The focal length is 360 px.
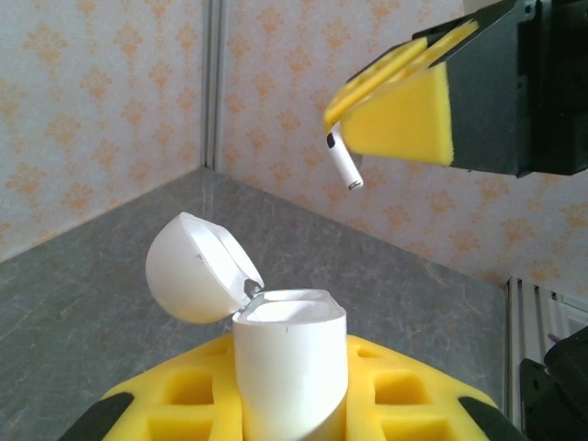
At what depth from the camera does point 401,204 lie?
0.741 m

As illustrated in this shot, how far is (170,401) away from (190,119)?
830mm

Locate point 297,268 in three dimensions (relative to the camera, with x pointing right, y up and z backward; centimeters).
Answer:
(1.3, -8.1, -62.3)

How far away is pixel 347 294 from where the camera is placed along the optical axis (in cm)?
58.9

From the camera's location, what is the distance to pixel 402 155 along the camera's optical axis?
130 mm

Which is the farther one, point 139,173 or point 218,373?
point 139,173

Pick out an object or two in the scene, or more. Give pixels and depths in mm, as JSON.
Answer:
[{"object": "white charging case", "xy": [289, 367], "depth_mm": 57}]

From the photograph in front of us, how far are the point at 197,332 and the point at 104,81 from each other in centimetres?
44.5

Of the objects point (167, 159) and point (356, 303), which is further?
point (167, 159)

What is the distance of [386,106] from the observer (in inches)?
4.94

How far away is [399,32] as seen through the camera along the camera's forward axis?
61.2 cm

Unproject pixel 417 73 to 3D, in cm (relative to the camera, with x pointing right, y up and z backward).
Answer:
(4.3, 5.0, -12.1)

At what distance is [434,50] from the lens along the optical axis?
0.134 meters

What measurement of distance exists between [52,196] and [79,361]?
0.307 m

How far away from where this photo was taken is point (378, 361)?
0.239 feet

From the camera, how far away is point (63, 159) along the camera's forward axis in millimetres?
591

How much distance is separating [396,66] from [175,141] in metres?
0.735

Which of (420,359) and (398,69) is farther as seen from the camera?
(420,359)
